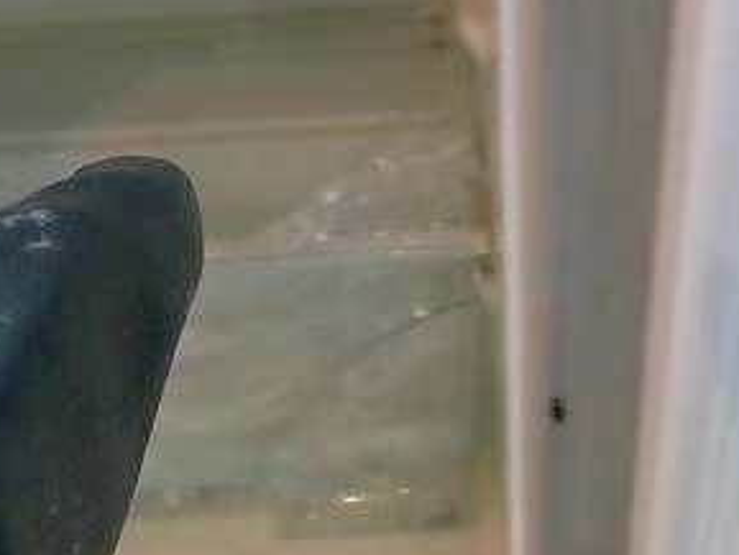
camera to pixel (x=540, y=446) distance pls Roughly 37.6 cm from the viewpoint.
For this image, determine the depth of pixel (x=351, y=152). About 54.8 cm from the camera.
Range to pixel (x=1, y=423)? That's 6.5 cm.
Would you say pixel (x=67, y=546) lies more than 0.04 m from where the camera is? yes
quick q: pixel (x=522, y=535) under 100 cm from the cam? yes
